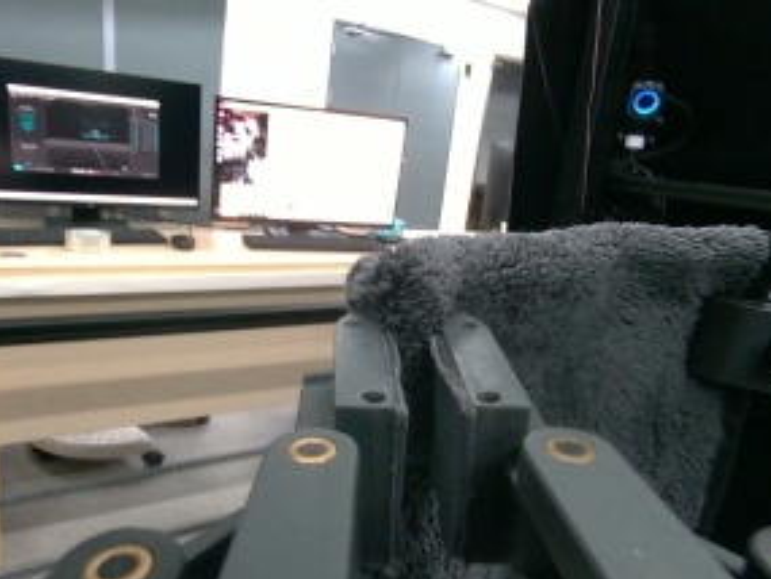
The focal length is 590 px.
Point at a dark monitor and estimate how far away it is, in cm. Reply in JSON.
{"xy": [77, 136], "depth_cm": 154.9}
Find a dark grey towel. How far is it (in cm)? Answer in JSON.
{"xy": [588, 293], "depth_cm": 15.1}
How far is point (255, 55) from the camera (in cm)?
401.1
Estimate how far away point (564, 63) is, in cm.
137.5
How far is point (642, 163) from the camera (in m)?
1.456
